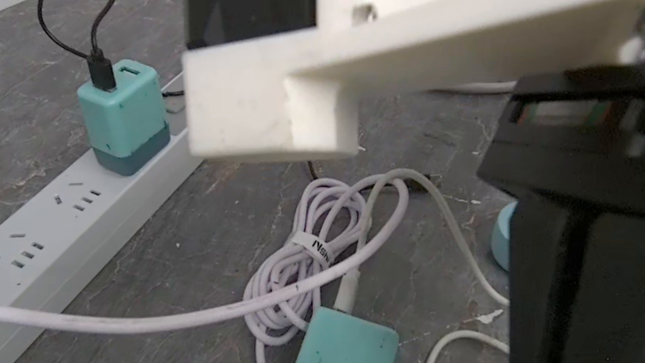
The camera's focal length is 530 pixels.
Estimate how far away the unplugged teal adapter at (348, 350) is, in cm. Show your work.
Actual size ~ 4.1 cm
Opposite edges: (303, 340), (394, 361)
Size in the image = sqrt((394 - 303)**2 + (361 - 340)**2) = 93 px
Depth = focal length * actual size / size in the image = 530 * 4.1 / 93 = 23.4 cm
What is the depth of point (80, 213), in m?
0.28
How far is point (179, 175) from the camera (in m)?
0.34
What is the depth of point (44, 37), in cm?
46.6
